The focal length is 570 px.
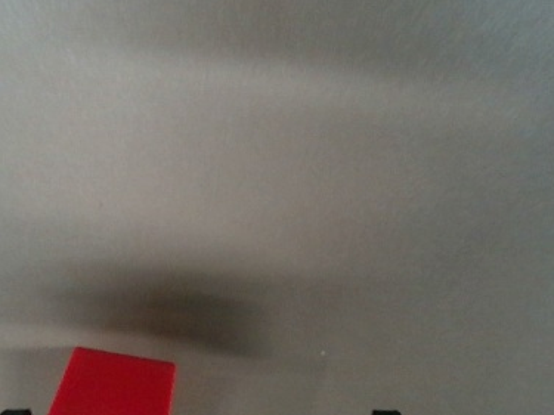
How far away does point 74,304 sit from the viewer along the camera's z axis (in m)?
0.174

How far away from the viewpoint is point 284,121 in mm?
153

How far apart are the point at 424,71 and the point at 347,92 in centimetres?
2.0

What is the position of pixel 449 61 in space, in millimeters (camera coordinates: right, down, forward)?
(43, -37, 148)

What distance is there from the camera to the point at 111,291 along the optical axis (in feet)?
0.566

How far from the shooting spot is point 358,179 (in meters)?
0.161

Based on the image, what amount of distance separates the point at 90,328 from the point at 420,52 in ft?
0.415

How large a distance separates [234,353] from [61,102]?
0.094 metres

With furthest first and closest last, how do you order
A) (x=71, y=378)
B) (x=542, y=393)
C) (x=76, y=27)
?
(x=542, y=393) → (x=71, y=378) → (x=76, y=27)

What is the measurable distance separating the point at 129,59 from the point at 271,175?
0.157 ft

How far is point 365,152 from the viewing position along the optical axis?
15.7cm

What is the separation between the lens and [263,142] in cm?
15.5

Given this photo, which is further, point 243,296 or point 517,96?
point 243,296

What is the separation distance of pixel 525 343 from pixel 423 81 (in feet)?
0.307

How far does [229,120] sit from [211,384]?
91 millimetres

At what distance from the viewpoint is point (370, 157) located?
15.8 cm

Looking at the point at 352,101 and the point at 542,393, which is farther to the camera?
the point at 542,393

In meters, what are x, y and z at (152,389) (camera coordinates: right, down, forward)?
(-0.038, 0.056, 0.173)

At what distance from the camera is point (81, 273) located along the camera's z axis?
0.169 metres

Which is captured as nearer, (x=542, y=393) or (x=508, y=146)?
(x=508, y=146)

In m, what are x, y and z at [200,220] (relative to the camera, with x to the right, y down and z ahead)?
(-0.022, 0.004, 0.164)

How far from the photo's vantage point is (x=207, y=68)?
146 millimetres

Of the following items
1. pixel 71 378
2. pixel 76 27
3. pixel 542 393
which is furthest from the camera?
pixel 542 393
